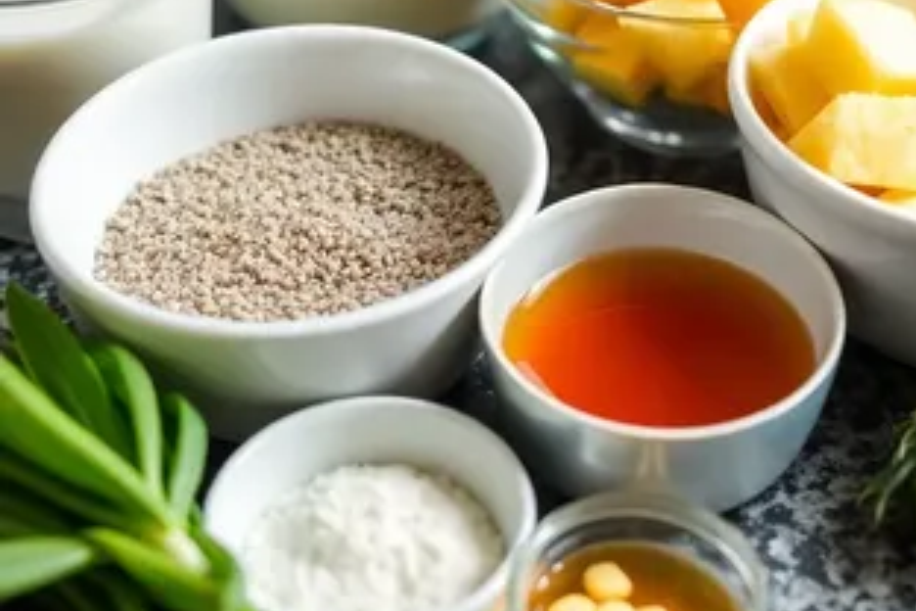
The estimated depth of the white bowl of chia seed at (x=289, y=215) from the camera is 91 cm.
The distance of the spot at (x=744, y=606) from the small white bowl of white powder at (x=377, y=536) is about 11 cm.
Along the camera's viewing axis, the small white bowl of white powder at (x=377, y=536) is 82 cm out.
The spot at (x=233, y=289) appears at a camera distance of 88 cm.
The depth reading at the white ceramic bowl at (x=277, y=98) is 95 cm.
